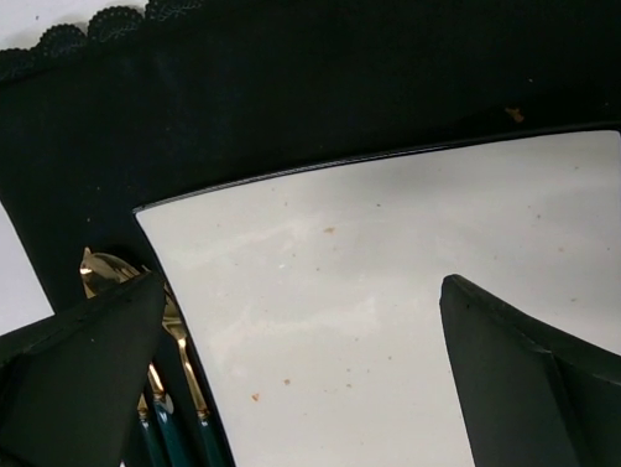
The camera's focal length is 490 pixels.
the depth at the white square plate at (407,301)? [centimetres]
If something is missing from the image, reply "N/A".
23.1 centimetres
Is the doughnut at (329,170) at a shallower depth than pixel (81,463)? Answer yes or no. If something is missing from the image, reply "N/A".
N/A
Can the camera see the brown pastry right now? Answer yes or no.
no
